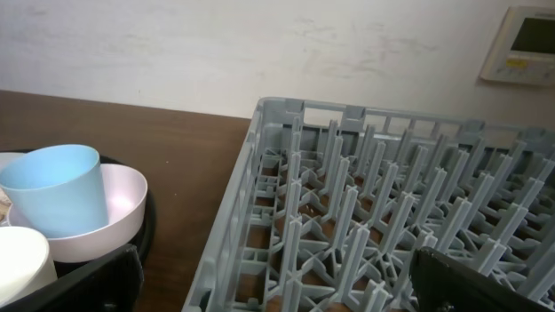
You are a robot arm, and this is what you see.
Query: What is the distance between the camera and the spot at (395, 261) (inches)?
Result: 11.5 inches
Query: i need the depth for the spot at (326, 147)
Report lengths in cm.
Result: 42.0 centimetres
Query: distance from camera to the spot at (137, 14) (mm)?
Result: 546 millimetres
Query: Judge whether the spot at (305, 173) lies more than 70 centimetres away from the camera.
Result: no
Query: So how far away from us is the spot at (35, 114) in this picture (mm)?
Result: 565 millimetres
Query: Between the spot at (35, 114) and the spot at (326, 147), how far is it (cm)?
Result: 57.4 centimetres
